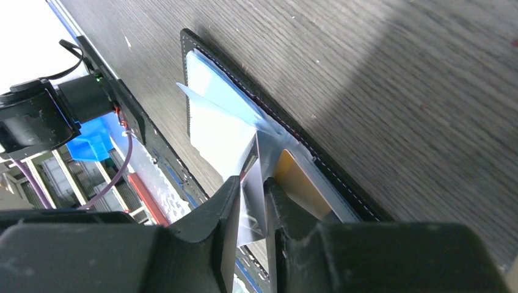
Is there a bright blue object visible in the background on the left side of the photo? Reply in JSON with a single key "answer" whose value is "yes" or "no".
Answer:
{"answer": "yes"}
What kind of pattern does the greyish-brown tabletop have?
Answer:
Streaky wood grain
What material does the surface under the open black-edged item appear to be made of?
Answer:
Wood or wood laminate
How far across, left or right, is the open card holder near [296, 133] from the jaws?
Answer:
Right: 2.1 centimetres
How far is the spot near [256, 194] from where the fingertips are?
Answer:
1.2 centimetres
